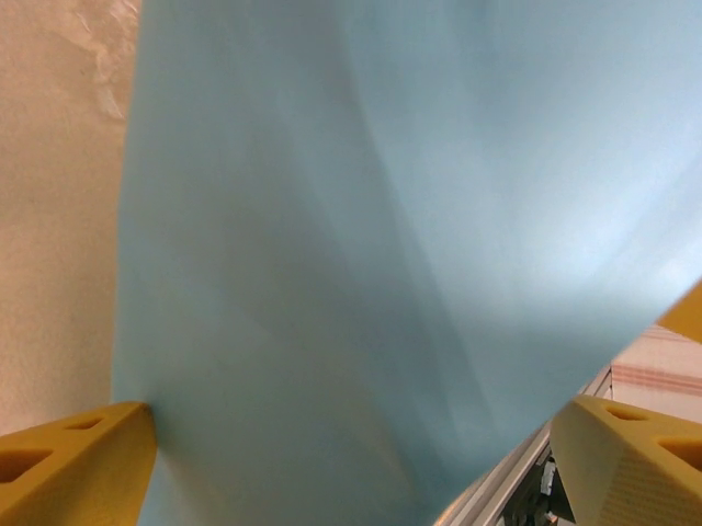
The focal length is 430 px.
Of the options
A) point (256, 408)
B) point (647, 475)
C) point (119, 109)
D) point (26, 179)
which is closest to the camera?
point (647, 475)

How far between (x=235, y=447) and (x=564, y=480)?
70 mm

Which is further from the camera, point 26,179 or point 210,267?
point 26,179

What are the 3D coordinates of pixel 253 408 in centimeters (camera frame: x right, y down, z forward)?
(-1.9, 3.0, 8.7)

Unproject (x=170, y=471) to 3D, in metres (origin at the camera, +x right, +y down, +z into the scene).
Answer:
(-0.041, 0.050, 0.099)

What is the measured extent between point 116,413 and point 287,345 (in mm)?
37

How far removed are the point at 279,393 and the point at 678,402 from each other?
0.814 m

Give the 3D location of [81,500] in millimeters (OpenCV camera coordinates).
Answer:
(-44, 40, 70)

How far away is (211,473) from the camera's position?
0.305ft

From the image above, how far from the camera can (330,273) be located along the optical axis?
0.250ft

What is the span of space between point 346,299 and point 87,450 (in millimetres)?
51

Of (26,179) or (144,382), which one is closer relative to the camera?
(144,382)

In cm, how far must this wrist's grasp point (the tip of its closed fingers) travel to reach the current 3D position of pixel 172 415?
4.0

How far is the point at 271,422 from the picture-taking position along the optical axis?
0.086m

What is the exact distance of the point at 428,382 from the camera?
3.02 inches

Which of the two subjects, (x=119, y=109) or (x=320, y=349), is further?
(x=119, y=109)

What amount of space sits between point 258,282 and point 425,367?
3.5 cm

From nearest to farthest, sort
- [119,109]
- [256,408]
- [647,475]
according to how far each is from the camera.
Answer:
[647,475] < [256,408] < [119,109]

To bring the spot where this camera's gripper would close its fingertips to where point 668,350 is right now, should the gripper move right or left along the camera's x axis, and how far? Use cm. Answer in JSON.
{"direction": "right", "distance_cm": 50.1}

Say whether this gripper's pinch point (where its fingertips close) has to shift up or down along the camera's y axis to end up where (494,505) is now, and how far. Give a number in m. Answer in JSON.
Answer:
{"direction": "down", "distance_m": 0.205}

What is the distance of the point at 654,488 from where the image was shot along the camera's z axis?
64mm

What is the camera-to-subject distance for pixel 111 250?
0.558ft

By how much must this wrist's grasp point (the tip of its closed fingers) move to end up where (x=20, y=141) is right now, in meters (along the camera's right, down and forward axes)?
(-0.116, -0.076, 0.055)

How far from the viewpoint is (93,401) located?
0.546 ft

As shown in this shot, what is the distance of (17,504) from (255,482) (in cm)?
4.2

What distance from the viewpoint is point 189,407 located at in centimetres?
9.3

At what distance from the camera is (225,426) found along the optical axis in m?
0.090
